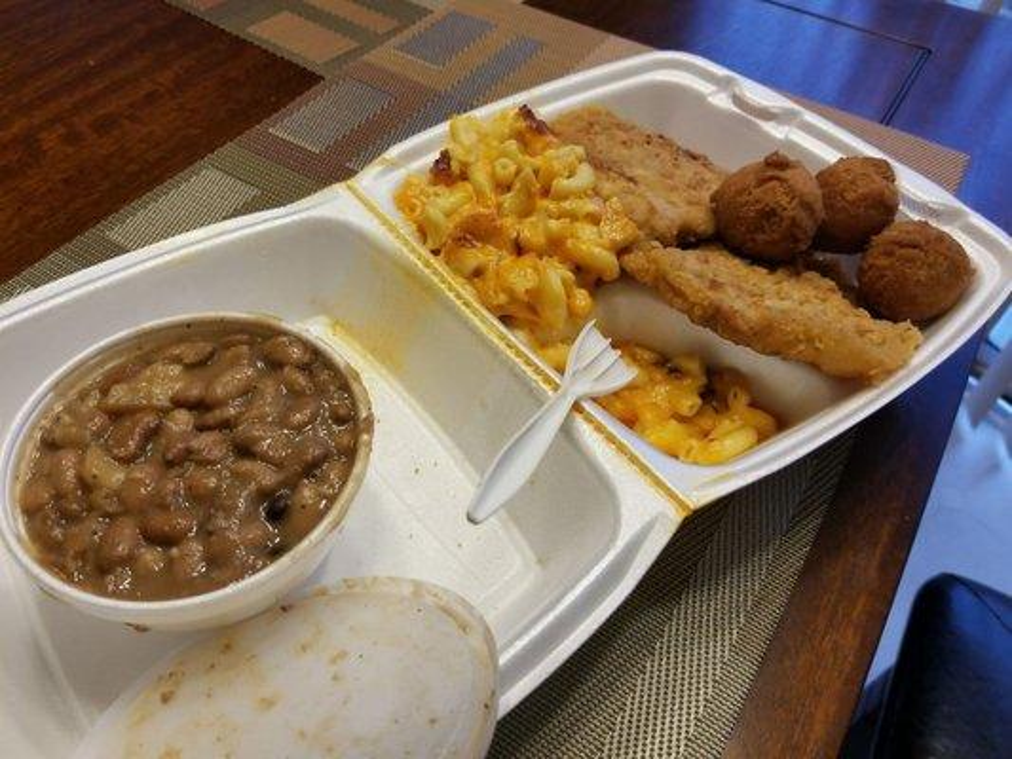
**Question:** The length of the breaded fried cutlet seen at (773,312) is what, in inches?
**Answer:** approx. 4.5 in

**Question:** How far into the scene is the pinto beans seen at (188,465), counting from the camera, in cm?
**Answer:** approx. 37.5 cm

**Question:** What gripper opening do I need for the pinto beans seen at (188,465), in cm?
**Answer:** approx. 11.1 cm

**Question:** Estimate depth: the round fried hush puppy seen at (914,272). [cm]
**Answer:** approx. 45.6 cm

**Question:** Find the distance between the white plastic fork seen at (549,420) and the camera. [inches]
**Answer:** approx. 16.2 in

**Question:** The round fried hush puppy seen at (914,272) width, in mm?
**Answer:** approx. 45 mm

